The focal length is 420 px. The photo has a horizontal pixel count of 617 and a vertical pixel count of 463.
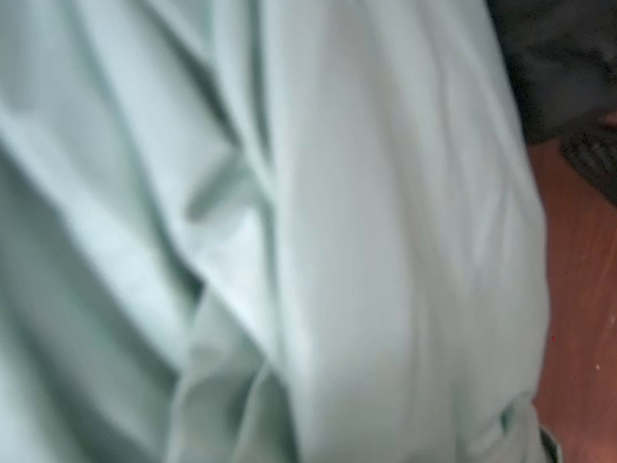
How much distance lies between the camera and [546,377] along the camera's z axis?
0.326 feet

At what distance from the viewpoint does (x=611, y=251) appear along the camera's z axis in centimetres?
9.2

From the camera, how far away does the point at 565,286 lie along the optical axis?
0.096m

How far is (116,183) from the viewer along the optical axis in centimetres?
5.0

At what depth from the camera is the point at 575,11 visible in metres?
0.053

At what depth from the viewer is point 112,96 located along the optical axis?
0.051 metres

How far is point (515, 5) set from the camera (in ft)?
0.183

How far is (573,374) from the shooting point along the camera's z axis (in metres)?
0.098

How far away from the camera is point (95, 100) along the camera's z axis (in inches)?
2.01
